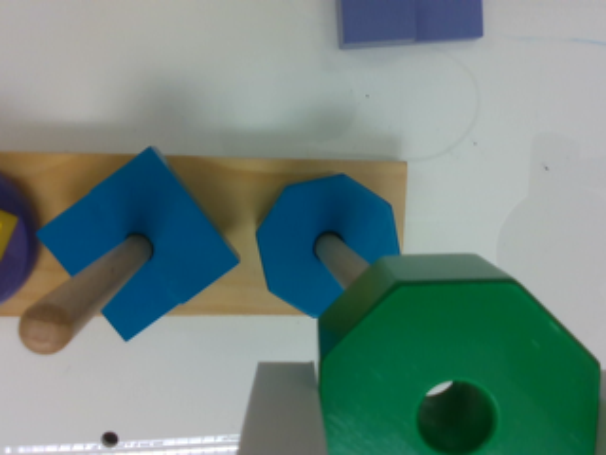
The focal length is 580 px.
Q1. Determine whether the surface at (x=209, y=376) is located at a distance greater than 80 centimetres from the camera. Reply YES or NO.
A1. NO

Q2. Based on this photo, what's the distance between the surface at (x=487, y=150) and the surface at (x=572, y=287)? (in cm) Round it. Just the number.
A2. 10

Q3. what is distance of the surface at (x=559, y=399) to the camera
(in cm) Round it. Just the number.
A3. 11

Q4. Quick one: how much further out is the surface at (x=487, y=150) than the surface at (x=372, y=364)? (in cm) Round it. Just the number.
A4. 23

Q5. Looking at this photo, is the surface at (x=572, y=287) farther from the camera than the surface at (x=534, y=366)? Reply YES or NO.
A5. YES

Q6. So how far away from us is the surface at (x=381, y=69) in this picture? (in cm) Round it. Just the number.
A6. 33

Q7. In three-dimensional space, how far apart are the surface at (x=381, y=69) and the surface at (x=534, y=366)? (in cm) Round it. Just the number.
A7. 25

